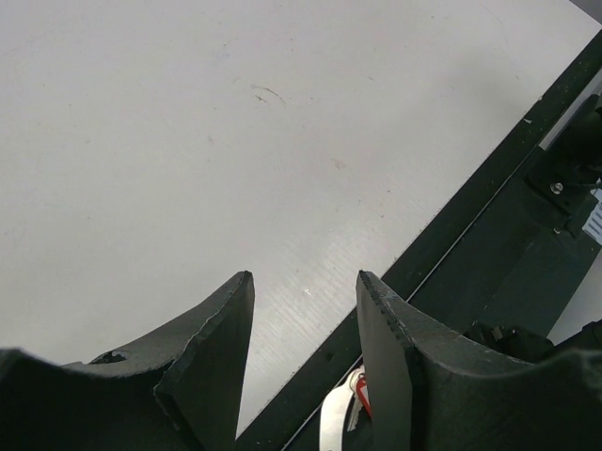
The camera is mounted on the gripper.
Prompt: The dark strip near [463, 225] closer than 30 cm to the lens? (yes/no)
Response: no

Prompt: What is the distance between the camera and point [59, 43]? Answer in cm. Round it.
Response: 46

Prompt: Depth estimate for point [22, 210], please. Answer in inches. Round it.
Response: 15

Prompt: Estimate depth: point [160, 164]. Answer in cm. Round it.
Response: 42

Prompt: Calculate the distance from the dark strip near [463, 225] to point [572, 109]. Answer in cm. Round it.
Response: 27

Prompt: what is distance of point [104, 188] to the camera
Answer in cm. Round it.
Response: 40

